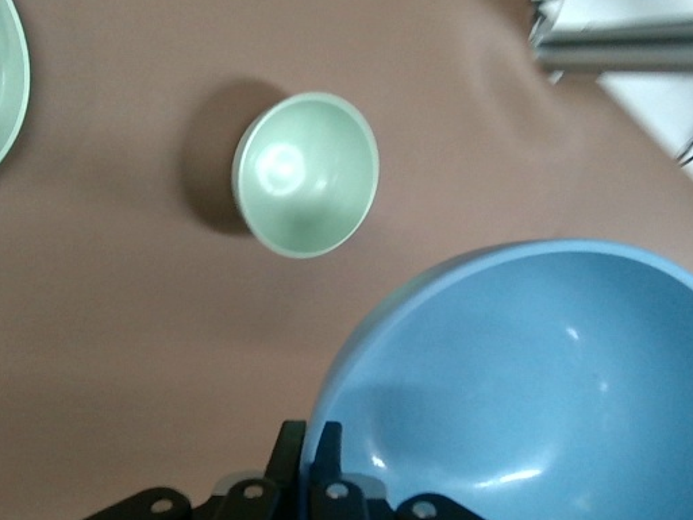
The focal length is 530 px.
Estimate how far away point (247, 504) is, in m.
0.11
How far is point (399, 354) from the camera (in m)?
0.17
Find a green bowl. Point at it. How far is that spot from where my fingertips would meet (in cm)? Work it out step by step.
Where the fingertips would meet: at (309, 469), depth ≈ 16.4 cm
Green bowl: at (305, 165), depth ≈ 47.6 cm
Forward = object depth − fingertip depth = 47.6 − 16.4 = 31.2 cm
Right of the fingertips ≈ -2.2 cm
Down from the fingertips ≈ -15.9 cm
Total distance = √(forward² + right² + down²) = √(31.2² + (-2.2)² + (-15.9)²) = 35.1 cm
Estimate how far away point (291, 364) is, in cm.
55.2
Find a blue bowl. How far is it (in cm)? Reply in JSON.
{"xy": [563, 386], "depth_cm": 18.1}
